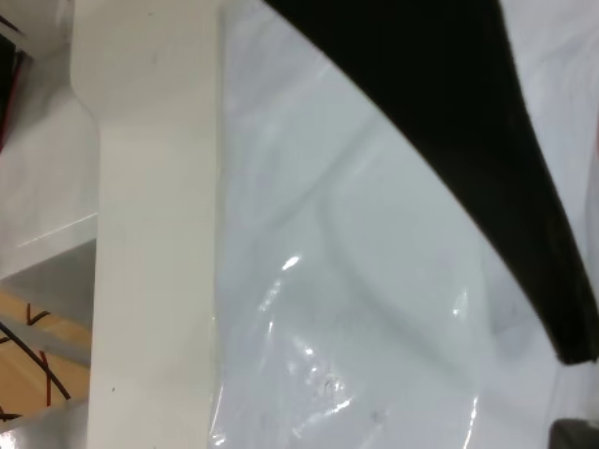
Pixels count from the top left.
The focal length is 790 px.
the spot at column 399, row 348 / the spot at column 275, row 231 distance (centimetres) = 7.9
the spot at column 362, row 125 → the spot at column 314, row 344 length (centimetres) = 8.9
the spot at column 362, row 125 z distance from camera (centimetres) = 31.1
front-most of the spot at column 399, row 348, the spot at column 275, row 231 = spot at column 399, row 348
